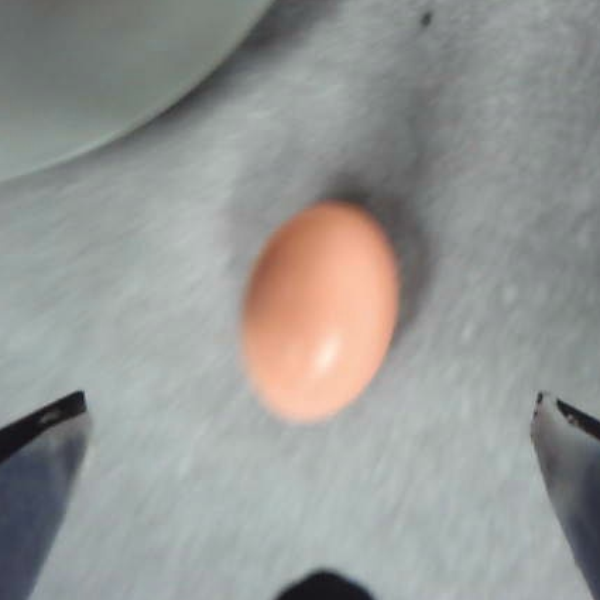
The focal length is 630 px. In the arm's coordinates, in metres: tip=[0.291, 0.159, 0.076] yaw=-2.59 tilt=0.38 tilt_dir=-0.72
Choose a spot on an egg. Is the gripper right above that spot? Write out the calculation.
Egg: pixel (321, 298)
Going straight down, the gripper lands at: (328, 382)
Error right in the picture ≈ -0.002 m
Error up in the picture ≈ 0.022 m
Picture right, in the arm's axes = (cos(yaw), sin(yaw)) = (cos(-2.59), sin(-2.59)) = (-0.852, -0.524)
Picture up, in the arm's axes = (-sin(yaw), cos(yaw)) = (0.524, -0.852)
Move = error right × picture right + error up × picture up = -0.002 × (-0.852, -0.524) + 0.022 × (0.524, -0.852) = (0.013, -0.018) m
Target = tip + move = (0.291, 0.159) + (0.013, -0.018) = (0.304, 0.141) m
Distance to move = √(0.013² + (-0.018)²) = 0.022 m
Lined up (within 0.02 m)? 0.022 ≥ 0.02, so no
